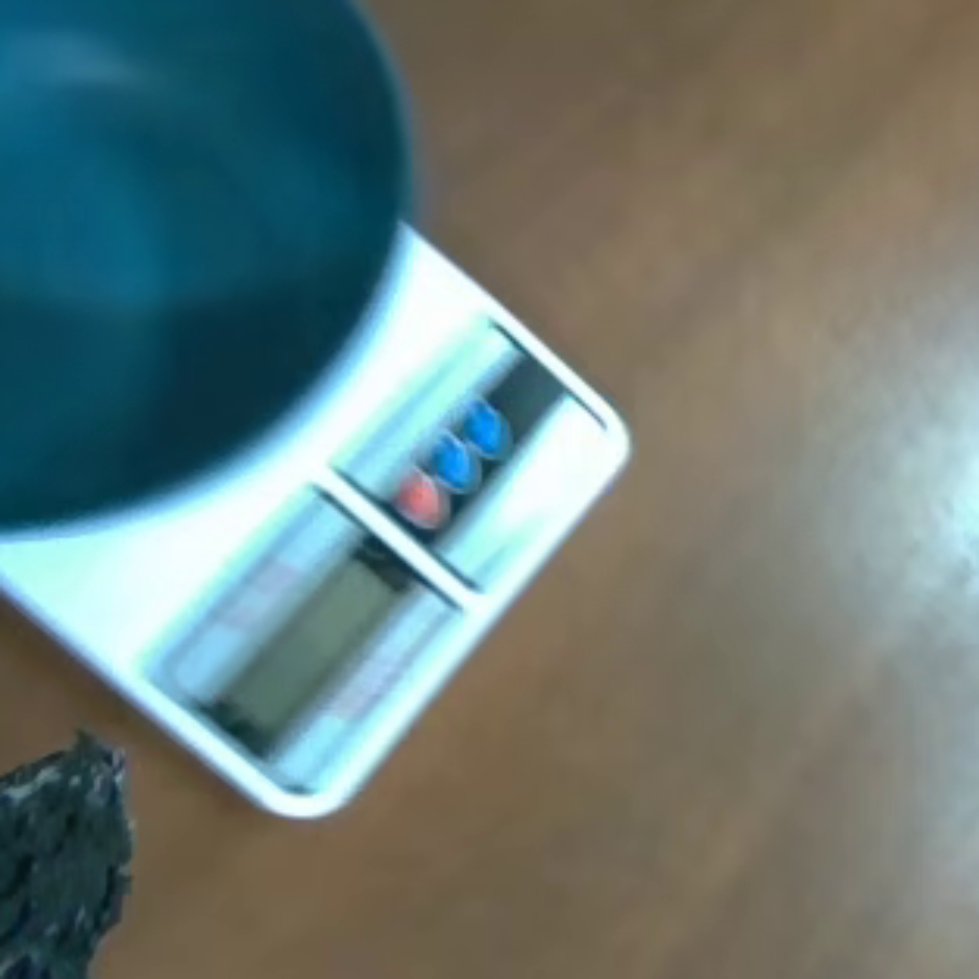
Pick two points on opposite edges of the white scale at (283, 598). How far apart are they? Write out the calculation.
Real size ~ 15.6 cm
Opposite edges: (128, 697), (480, 289)
Apparent size = sqrt((480 - 128)**2 + (697 - 289)**2) = 539 px
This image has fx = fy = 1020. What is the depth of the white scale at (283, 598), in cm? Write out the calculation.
Distance = focal length * real size / apparent size = 1020 * 15.6 / 539 = 29.5 cm
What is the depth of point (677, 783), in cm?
31.8
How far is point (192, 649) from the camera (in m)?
0.278
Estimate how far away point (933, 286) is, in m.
0.391
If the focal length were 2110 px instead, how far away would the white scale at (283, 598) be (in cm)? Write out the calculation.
Distance = focal length * real size / apparent size = 2110 * 15.6 / 539 = 61.1 cm
